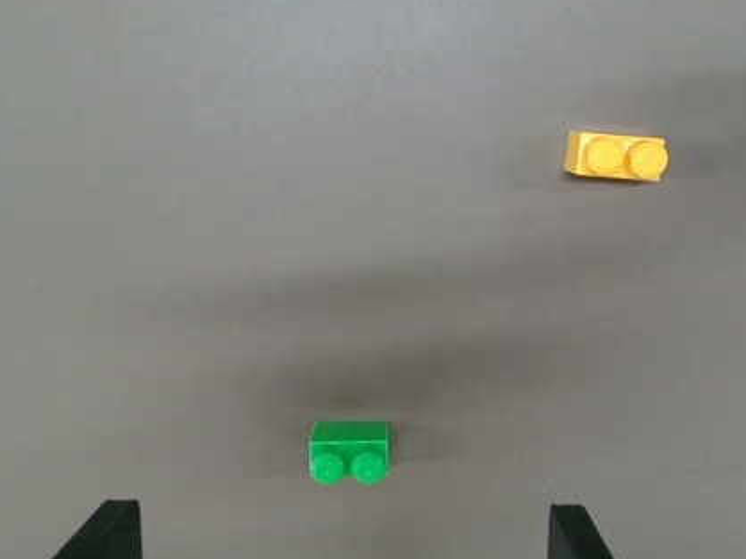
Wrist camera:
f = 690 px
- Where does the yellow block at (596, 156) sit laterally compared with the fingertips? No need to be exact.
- 16 centimeters right
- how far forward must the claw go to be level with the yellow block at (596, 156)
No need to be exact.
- 34 centimeters
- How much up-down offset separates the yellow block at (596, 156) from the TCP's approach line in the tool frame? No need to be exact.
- 11 centimeters up
